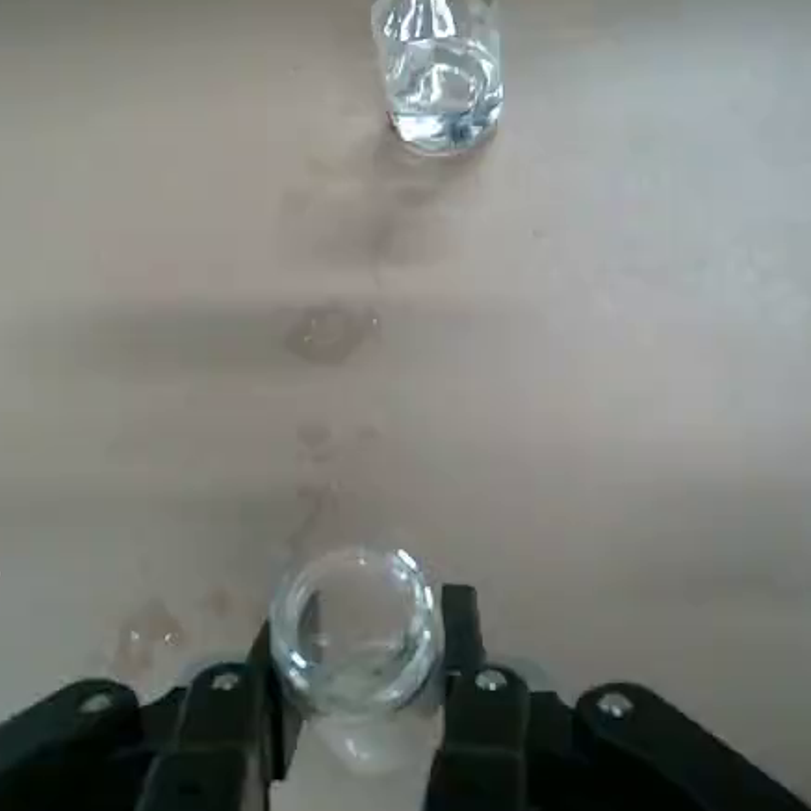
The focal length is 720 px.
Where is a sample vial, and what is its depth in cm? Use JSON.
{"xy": [357, 605], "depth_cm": 12.8}
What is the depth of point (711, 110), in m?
0.342
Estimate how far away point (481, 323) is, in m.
0.310
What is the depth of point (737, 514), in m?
0.259
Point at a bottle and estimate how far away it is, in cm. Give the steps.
Location: (438, 75)
Opposite edges: (376, 48), (500, 39)
Apparent span = √((500 − 376)² + (48 − 39)²) = 124 px
Actual span ≈ 5.6 cm
Distance from the camera = focal length × actual span / apparent span = 720 × 5.6 / 124 = 32.5 cm
